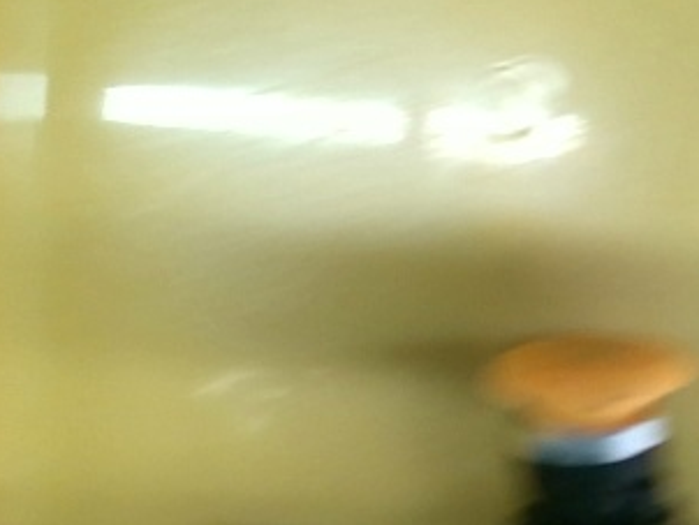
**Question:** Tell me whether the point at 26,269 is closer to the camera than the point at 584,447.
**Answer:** No

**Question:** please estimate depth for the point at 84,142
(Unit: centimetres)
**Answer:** Approx. 19.8 cm

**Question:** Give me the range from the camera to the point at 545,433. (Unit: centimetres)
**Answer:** Approx. 17.4 cm

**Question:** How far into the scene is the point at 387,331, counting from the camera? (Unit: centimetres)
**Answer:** Approx. 19.6 cm

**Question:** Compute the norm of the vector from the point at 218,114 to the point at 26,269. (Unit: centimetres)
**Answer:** Approx. 5.4 cm

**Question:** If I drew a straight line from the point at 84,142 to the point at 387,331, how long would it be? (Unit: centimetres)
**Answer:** Approx. 7.6 cm

